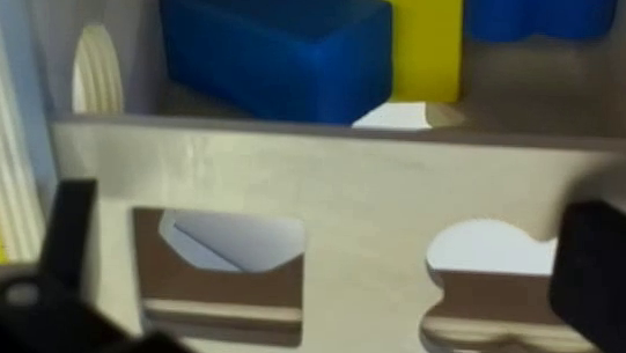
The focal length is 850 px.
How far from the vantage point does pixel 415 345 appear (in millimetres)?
180

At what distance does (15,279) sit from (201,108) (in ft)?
0.364

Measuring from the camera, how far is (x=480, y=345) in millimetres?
188

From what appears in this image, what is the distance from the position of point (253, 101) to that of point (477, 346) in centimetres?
7.5

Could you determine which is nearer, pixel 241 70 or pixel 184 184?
pixel 184 184

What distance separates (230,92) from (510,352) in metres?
0.087

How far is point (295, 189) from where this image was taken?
0.160m

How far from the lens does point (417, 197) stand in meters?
0.161

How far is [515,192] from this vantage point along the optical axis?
16.0 cm

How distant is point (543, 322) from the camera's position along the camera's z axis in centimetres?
19.1

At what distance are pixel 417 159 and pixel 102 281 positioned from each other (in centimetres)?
6.8

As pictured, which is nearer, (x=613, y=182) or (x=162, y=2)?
(x=613, y=182)

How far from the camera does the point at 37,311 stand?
10.9 centimetres

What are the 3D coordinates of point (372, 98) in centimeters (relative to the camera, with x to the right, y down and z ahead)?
(1.4, -2.0, 21.8)

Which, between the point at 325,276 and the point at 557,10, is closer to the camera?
the point at 325,276

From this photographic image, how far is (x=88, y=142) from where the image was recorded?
0.154 metres

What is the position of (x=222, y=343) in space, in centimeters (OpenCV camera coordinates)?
(-2.0, 3.5, 18.3)

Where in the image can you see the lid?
[360,273]
